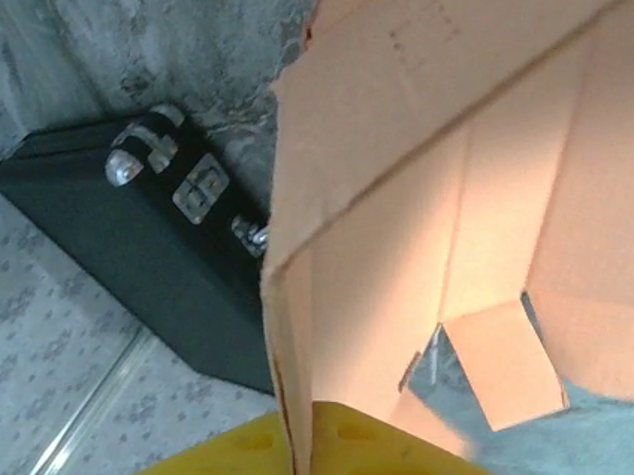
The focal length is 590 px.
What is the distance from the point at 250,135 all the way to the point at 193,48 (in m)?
0.063

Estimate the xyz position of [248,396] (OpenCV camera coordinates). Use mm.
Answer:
(-100, 234, 864)

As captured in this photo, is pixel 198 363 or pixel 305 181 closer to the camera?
pixel 305 181

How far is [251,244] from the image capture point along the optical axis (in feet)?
1.297

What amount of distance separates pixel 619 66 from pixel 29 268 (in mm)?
630

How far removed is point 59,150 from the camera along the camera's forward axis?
391 mm

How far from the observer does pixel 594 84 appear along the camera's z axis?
0.175 metres

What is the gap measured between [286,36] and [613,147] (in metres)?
0.158

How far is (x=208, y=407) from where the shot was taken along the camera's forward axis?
858 millimetres

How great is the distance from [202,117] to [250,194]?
67 mm

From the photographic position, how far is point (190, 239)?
1.200ft

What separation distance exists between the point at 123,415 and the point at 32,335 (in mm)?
223

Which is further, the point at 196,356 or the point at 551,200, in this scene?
the point at 196,356

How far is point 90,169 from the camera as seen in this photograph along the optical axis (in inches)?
13.82

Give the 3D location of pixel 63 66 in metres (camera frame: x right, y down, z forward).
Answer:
(-0.176, -0.119, 0.394)

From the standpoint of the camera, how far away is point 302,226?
0.060 meters

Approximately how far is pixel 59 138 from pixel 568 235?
1.148 ft

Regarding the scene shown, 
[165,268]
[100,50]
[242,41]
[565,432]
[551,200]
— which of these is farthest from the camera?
[565,432]

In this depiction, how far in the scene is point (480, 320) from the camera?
0.235 m

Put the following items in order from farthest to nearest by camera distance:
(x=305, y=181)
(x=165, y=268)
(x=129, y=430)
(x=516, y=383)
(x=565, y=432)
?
(x=129, y=430), (x=565, y=432), (x=165, y=268), (x=516, y=383), (x=305, y=181)

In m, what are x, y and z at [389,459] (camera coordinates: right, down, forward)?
(0.009, 0.028, 0.074)

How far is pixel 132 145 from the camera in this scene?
1.098 ft

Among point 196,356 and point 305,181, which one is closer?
point 305,181
